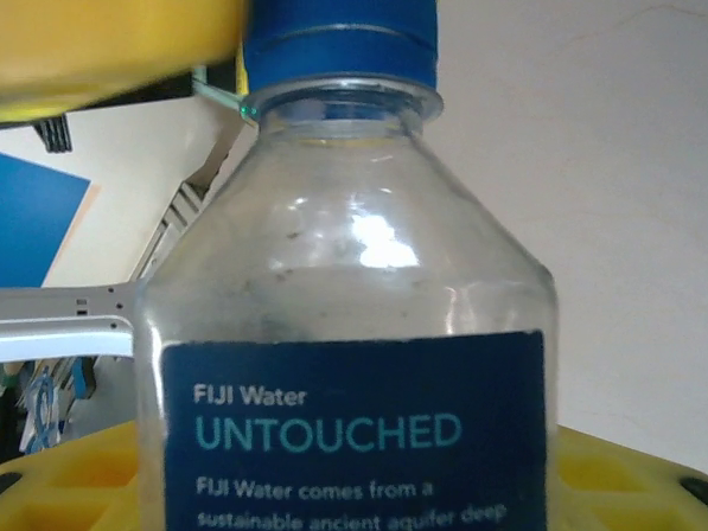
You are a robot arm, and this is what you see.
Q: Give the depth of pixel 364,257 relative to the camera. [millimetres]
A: Its depth is about 57 millimetres.
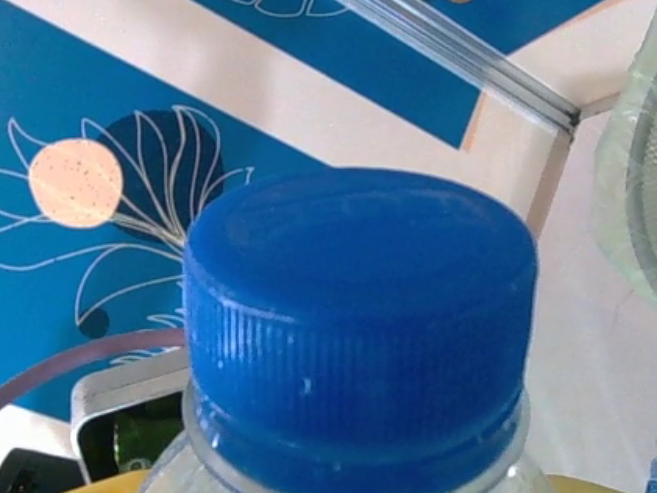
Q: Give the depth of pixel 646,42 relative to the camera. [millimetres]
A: Its depth is about 313 millimetres.
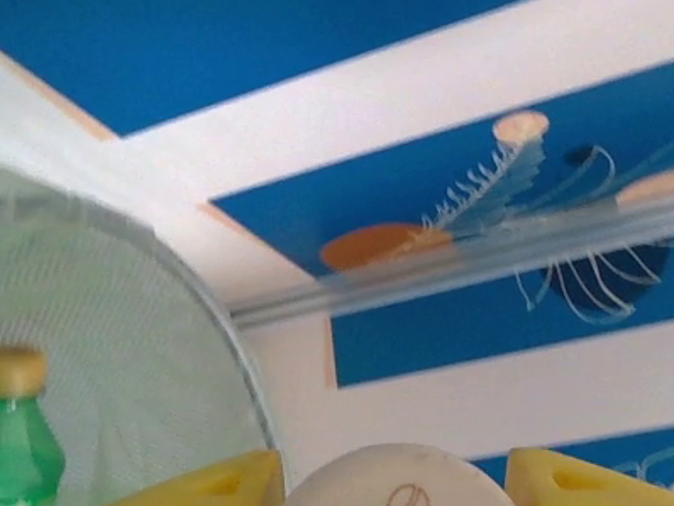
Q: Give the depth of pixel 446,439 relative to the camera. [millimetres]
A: Its depth is about 782 millimetres.
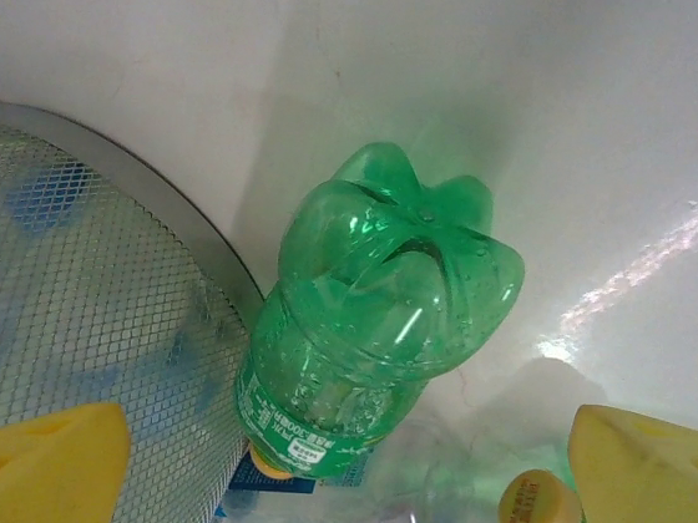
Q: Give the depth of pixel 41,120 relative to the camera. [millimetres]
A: Its depth is about 184 millimetres.
